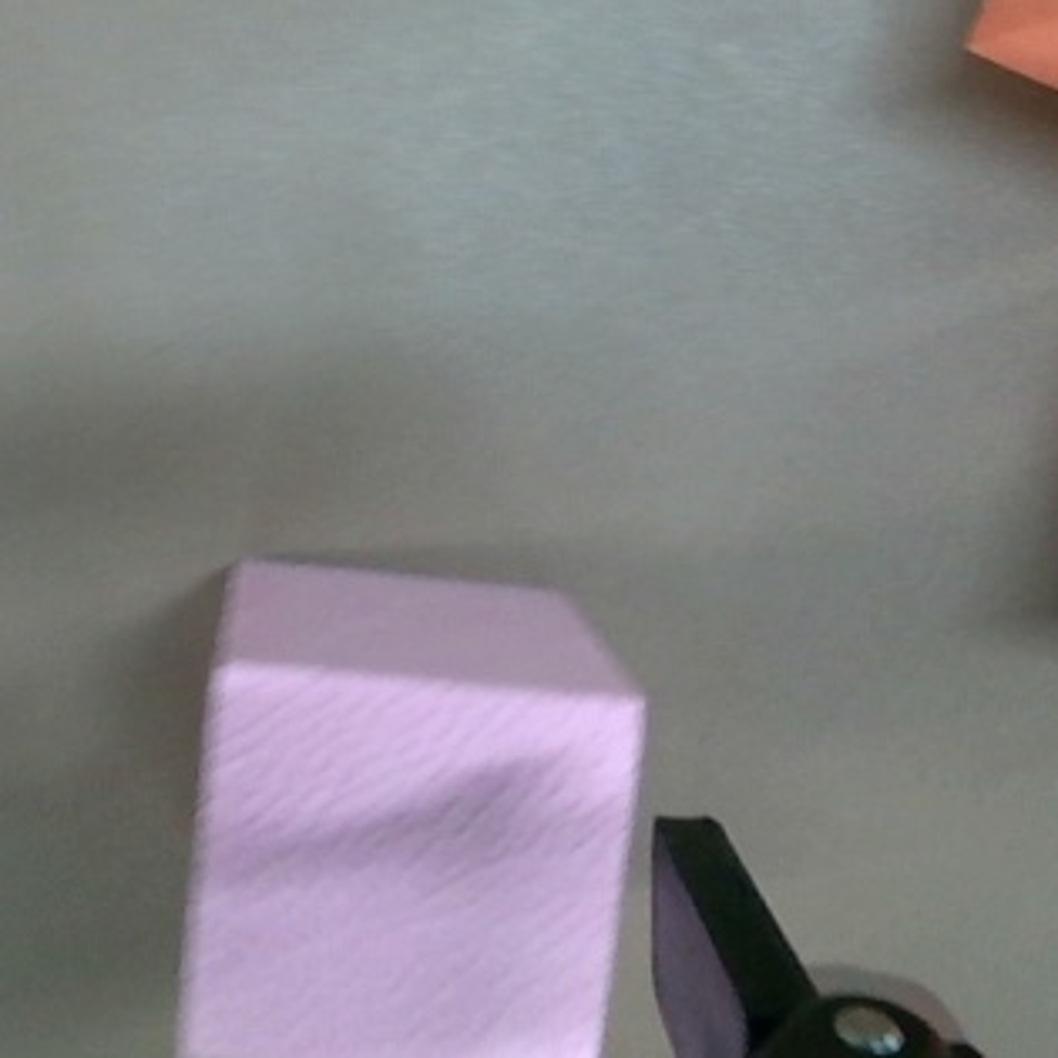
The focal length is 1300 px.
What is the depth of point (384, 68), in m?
0.23
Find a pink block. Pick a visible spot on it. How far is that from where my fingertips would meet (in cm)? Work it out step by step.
Where the fingertips would meet: pixel (271, 847), depth ≈ 16.4 cm
Pink block: pixel (421, 780), depth ≈ 18.3 cm
Forward = object depth - fingertip depth = 18.3 - 16.4 = 1.9 cm
Right of the fingertips ≈ 2.0 cm
Down from the fingertips ≈ -0.2 cm
Distance = √(forward² + right² + down²) = √(1.9² + 2.0² + (-0.2)²) = 2.8 cm
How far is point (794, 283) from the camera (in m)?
0.24
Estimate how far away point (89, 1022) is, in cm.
24.5
